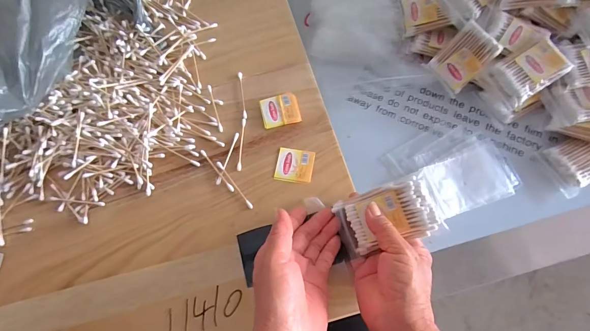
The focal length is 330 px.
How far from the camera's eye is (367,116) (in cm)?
47.9

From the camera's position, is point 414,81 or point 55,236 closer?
point 55,236

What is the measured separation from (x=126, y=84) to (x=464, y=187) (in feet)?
1.522

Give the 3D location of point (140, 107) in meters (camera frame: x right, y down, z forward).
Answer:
(-0.203, -0.076, 0.433)

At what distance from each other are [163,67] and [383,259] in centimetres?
37.6

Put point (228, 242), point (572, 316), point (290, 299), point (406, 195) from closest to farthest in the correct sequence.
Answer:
point (290, 299), point (406, 195), point (228, 242), point (572, 316)

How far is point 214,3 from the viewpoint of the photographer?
508mm

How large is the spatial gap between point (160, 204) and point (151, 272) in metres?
0.079

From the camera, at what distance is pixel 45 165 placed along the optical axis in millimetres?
413

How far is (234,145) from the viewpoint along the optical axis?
418mm

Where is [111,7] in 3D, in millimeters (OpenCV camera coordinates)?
(-279, -240, 503)

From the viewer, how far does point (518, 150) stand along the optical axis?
438 mm

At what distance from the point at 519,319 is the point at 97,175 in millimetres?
908

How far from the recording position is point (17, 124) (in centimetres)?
43.2

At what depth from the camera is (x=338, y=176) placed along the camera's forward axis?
1.293 ft

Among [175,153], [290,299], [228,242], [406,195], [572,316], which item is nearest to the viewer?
[290,299]

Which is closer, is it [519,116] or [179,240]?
[179,240]

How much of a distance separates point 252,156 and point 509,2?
38.9 centimetres

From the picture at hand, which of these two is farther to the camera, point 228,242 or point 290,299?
point 228,242

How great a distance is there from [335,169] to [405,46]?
230 millimetres

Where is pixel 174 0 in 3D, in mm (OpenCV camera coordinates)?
(-186, -254, 510)

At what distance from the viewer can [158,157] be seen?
1.361 feet

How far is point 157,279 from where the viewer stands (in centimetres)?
36.6
